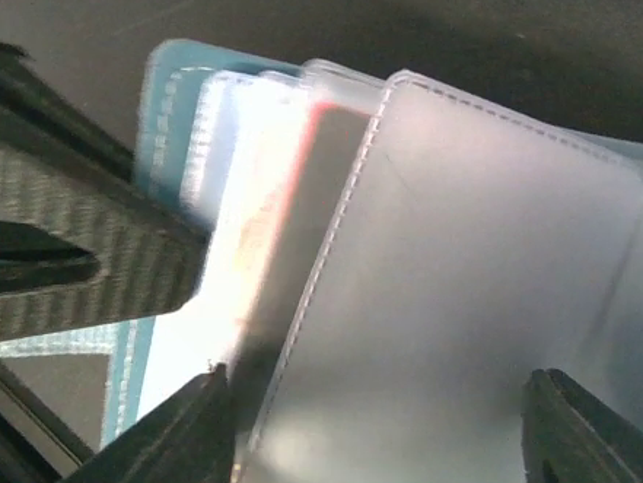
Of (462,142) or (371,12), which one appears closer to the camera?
(462,142)

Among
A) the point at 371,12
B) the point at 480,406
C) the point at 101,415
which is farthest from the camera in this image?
the point at 101,415

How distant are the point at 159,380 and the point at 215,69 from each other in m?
0.057

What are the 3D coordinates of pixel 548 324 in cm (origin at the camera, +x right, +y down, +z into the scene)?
(4.1, 1.5, 10.1)

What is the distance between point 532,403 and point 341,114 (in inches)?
2.16

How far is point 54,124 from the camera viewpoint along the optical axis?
95mm

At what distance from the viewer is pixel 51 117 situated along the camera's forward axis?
0.312 ft

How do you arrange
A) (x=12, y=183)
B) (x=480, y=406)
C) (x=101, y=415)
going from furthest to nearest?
(x=101, y=415), (x=480, y=406), (x=12, y=183)

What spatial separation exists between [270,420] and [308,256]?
0.030 metres

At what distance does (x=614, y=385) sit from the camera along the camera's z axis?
10.4 centimetres

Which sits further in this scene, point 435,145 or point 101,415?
point 101,415

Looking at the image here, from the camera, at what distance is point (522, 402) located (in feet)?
0.327

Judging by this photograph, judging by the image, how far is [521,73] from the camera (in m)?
0.116

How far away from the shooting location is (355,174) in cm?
9.0

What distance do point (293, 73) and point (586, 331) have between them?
7.0 centimetres

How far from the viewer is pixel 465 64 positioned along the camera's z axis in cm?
12.2

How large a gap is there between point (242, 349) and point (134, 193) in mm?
31

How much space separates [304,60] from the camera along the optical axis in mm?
141

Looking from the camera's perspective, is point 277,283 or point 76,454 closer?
point 277,283

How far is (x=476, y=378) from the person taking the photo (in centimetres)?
10.0

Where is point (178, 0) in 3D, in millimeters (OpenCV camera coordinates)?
(-40, -68, 159)

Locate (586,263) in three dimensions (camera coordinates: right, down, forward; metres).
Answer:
(0.048, 0.004, 0.100)

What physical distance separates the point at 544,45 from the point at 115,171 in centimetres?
8.8
